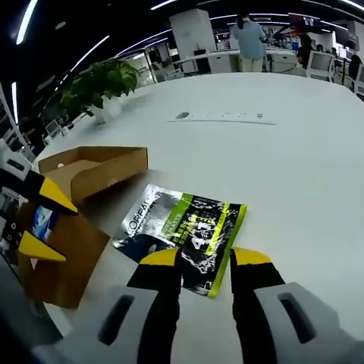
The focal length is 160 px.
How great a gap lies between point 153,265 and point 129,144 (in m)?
0.378

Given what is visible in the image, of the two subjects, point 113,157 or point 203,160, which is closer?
point 203,160

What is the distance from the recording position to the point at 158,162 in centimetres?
31.1

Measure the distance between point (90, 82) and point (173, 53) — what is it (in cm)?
564.8

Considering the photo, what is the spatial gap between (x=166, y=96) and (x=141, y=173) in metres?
0.482

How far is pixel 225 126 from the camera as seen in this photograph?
330 millimetres

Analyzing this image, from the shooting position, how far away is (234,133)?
0.302m

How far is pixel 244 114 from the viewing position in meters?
0.344

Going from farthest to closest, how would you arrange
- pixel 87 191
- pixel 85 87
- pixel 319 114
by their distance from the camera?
pixel 85 87, pixel 319 114, pixel 87 191

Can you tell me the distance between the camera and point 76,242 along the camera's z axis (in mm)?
171

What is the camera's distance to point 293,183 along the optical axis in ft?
0.611

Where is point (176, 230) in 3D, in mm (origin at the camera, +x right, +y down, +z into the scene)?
(-8, 62, 198)

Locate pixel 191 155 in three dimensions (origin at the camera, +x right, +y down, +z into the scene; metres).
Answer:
(0.018, -0.048, 0.292)

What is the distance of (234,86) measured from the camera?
511 mm

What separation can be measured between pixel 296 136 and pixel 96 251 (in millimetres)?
405

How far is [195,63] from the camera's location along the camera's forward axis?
3684mm

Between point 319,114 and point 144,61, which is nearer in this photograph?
point 319,114

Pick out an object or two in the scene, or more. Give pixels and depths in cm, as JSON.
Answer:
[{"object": "soft pouch", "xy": [185, 235], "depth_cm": 19.0}, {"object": "open cardboard shoe box", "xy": [82, 220], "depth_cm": 18.0}, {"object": "white table", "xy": [326, 152], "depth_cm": 19.7}]
